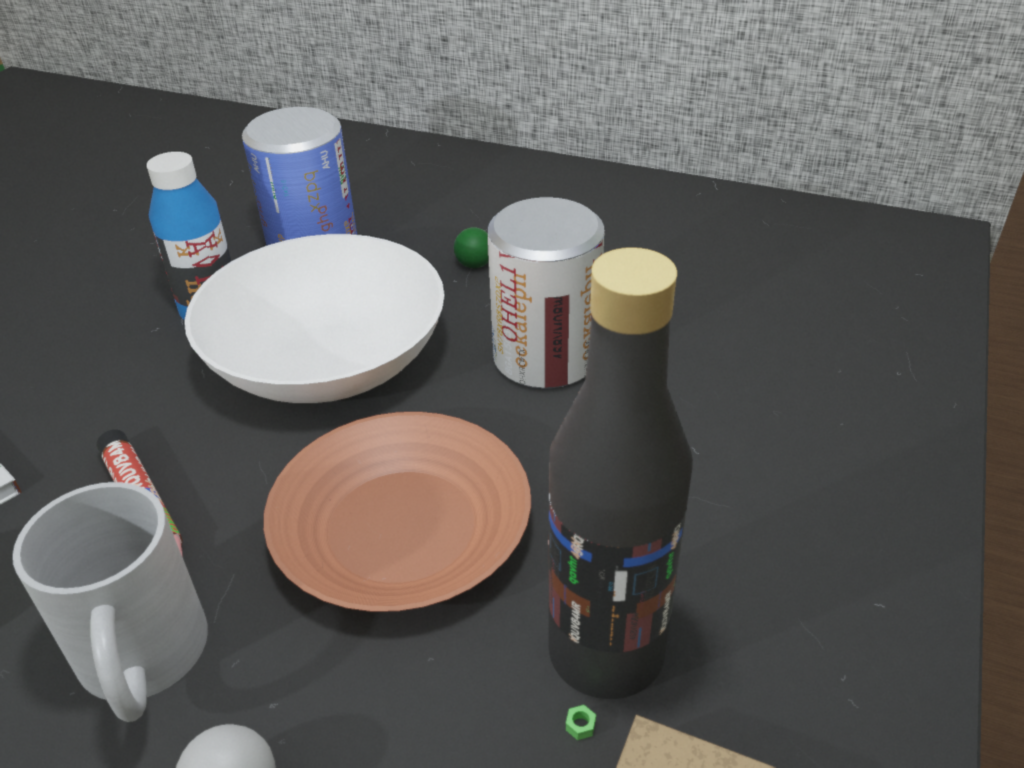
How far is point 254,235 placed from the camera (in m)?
0.801

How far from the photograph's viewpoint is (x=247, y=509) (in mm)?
562

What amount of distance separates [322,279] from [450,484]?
223 millimetres

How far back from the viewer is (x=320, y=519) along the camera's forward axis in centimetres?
54.5

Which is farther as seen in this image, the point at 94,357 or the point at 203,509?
the point at 94,357

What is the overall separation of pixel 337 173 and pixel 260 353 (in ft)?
0.511

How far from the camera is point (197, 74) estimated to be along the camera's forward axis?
1.010m

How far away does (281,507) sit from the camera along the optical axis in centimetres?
53.5

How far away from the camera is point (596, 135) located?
878 millimetres

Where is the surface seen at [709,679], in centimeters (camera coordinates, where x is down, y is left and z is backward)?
(14.7, -9.9, -46.8)

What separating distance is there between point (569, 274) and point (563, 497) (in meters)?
0.224

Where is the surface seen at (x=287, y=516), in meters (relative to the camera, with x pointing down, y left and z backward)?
(0.075, 0.128, -0.533)

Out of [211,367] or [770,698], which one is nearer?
[770,698]

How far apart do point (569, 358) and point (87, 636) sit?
329 millimetres

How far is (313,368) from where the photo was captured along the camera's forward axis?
25.82 inches

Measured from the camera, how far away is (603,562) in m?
0.394

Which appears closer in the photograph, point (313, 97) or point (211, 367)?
point (211, 367)

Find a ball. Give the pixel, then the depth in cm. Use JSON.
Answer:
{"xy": [472, 247], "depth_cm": 73.2}
